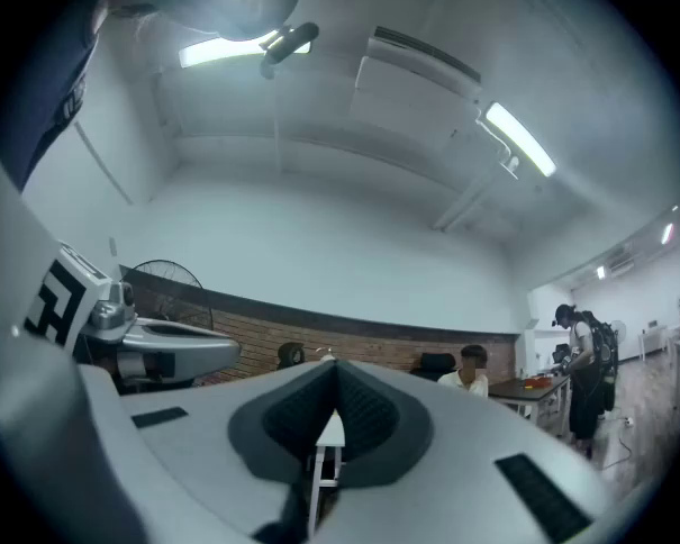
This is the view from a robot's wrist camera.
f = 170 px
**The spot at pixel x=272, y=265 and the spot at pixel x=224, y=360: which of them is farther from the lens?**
The spot at pixel x=272, y=265.

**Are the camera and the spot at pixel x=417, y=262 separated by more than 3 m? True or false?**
False.

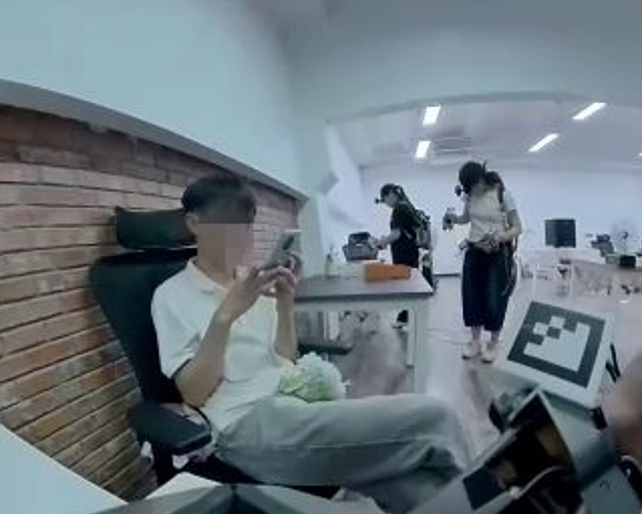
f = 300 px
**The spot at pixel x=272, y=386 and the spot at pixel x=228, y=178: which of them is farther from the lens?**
The spot at pixel x=228, y=178.

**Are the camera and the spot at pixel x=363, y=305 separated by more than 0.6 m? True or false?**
True.

